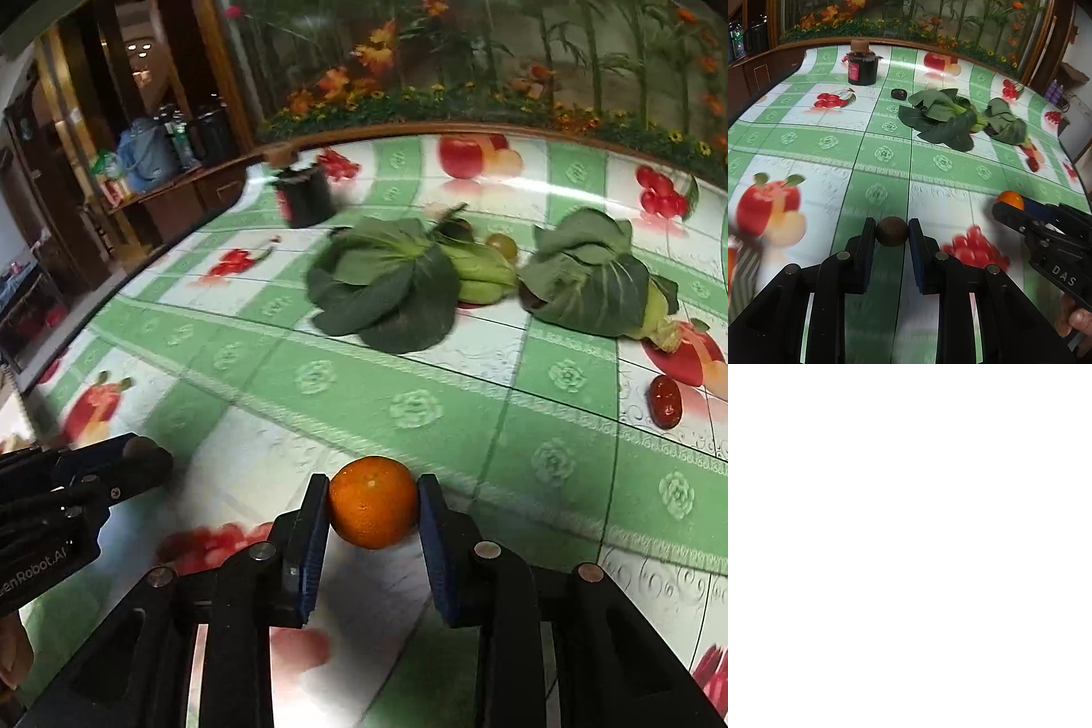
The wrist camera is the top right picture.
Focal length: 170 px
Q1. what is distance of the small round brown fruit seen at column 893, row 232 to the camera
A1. 112 mm

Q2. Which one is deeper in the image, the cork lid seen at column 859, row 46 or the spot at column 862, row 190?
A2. the cork lid seen at column 859, row 46

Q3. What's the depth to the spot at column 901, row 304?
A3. 109 mm

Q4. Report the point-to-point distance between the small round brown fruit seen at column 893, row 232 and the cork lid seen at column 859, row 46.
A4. 304 mm

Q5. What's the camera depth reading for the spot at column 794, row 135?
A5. 179 mm

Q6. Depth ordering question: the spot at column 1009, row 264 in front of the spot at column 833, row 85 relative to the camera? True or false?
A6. true

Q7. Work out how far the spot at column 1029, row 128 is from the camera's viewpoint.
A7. 366 mm

